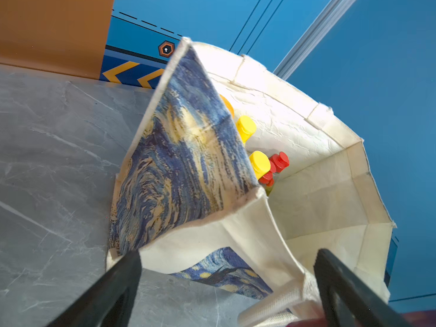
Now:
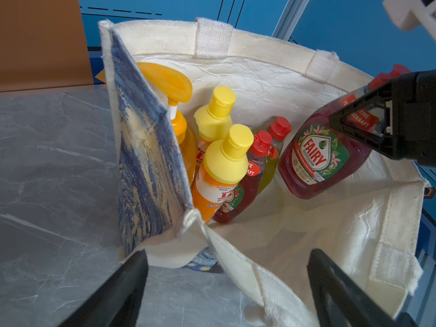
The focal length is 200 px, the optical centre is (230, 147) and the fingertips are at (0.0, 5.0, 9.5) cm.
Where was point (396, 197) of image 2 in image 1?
[371, 233]
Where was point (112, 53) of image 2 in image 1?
[179, 62]
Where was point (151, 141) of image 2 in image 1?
[206, 137]
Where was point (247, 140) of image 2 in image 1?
[265, 166]
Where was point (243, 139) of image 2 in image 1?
[262, 164]
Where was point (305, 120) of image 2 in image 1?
[299, 157]
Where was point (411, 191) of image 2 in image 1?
[383, 229]
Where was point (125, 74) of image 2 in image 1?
[187, 80]
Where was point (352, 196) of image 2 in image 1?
[331, 229]
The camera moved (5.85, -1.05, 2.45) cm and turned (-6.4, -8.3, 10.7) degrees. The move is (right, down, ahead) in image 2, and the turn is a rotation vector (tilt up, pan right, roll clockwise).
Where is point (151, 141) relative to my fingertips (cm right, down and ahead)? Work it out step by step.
Same point in image 1: (206, 137)
Lens distortion: small
Corrected for the turn = (206, 137) rotated by (6.4, 8.3, -10.7) degrees = (231, 117)
Disparity in x = 231 - 151 = 80 px
Pixels from centre = 231 - 230 = 1 px
Depth = (focal length * move right - pixels from centre * move ahead) / disparity = (200 * 5.85 - 1 * 2.45) / 80 = (1170 - 2.45) / 80 = 1167.55 / 80 = 14.6 cm
Right of the camera = (x - centre x) * depth / focal length = (151 - 230) * 14.6 / 200 = -5.8 cm
Down from the camera = (y - centre y) * depth / focal length = (141 - 147) * 14.6 / 200 = -0.4 cm
From the fingertips = (right, down, depth) - fingertips = (-5.8, -0.4, 14.6) - (0.0, 5.0, 9.5) = (-5.8, -5.4, 5.1) cm
Would the fingertips close on that exact spot? no
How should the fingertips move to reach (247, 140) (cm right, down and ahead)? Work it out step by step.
Same point in image 1: (265, 166)
Lens distortion: small
Corrected for the turn = (265, 166) rotated by (6.4, 8.3, -10.7) degrees = (297, 134)
Disparity in x = 297 - 247 = 50 px
Pixels from centre = 297 - 230 = 67 px
Depth = (focal length * move right - pixels from centre * move ahead) / disparity = (200 * 5.85 - 67 * 2.45) / 50 = (1170 - 164.15) / 50 = 1005.85 / 50 = 20.1 cm
Right of the camera = (x - centre x) * depth / focal length = (247 - 230) * 20.1 / 200 = 1.7 cm
Down from the camera = (y - centre y) * depth / focal length = (140 - 147) * 20.1 / 200 = -0.7 cm
From the fingertips = (right, down, depth) - fingertips = (1.7, -0.7, 20.1) - (0.0, 5.0, 9.5) = (1.7, -5.7, 10.6) cm
Would the fingertips close on that exact spot? no
